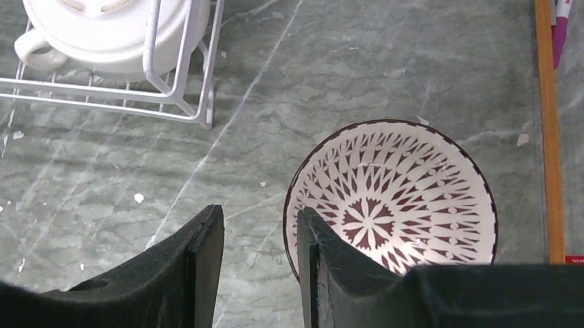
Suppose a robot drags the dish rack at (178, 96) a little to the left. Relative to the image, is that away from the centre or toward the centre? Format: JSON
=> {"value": "away from the centre"}
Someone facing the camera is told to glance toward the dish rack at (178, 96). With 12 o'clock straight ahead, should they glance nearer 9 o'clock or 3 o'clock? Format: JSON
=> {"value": "3 o'clock"}
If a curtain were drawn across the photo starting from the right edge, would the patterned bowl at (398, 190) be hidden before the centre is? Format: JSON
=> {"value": "yes"}
